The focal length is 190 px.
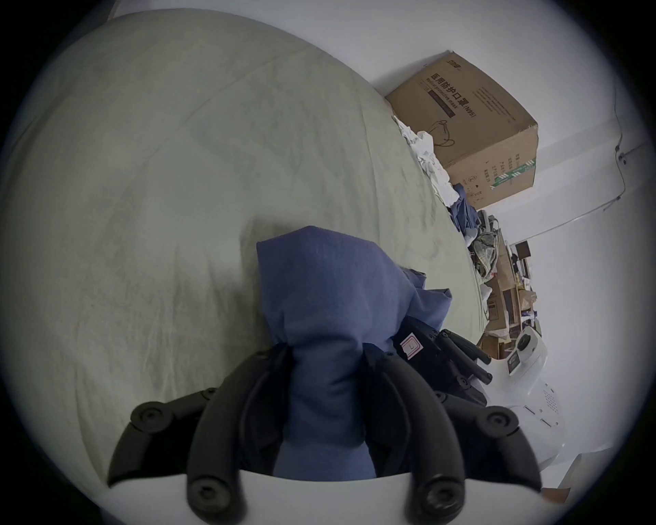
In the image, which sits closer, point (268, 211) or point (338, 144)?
point (268, 211)

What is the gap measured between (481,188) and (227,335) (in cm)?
101.7

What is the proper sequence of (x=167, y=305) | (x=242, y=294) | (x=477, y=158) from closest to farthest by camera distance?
1. (x=167, y=305)
2. (x=242, y=294)
3. (x=477, y=158)

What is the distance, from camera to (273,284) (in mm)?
106

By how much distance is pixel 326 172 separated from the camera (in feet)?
0.619

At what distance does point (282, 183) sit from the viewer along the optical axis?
0.148m

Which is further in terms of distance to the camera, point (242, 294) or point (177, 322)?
point (242, 294)

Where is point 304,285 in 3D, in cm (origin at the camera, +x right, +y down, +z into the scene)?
(-1.2, 1.2, 10.3)

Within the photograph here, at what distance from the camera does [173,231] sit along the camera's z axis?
87 mm

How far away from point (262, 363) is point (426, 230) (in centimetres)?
35.6

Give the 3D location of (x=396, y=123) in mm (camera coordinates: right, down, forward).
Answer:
(246, -506, 558)

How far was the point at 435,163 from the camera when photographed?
1.726 ft

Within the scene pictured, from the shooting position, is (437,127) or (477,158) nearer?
(477,158)

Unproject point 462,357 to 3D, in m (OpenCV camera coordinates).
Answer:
(0.112, 0.078, 0.124)

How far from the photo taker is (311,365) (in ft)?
0.291

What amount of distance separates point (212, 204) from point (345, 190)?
5.47 inches

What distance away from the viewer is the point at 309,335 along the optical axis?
96mm

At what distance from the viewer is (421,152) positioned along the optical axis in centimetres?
52.6

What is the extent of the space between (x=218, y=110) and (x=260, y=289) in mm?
168

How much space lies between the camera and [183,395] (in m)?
0.066

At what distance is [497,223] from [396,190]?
114.0cm

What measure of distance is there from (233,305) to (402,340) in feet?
0.492

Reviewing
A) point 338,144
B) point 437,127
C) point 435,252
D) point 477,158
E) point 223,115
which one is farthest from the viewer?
point 437,127
